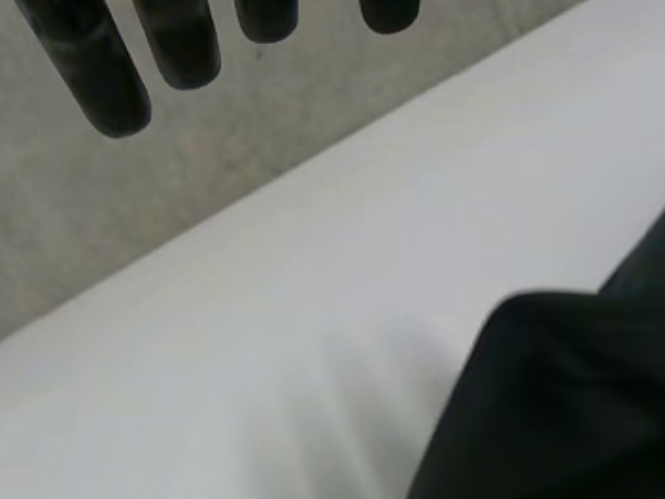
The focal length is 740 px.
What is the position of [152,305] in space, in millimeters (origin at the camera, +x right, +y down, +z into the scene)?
(-128, 41, 545)

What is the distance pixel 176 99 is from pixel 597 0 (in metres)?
0.368

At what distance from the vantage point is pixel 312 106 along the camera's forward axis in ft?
2.102

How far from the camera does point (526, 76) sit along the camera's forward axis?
0.568 meters

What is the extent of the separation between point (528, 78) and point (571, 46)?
0.050 m

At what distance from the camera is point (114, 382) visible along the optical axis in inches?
18.46

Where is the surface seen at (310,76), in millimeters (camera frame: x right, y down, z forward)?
(-17, -144, 632)

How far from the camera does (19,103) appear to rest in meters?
0.593

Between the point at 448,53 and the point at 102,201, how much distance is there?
1.041 ft

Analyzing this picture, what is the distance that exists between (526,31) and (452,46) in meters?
0.070

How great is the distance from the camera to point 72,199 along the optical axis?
0.624 m

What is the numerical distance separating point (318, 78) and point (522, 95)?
0.179 metres

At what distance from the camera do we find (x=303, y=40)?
2.037 feet

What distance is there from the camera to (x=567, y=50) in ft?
1.875

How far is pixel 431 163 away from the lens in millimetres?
518

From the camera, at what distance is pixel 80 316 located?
600 millimetres

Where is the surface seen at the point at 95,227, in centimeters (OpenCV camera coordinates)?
(-19.4, -1.7, 63.5)

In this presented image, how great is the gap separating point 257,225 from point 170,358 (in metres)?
0.153
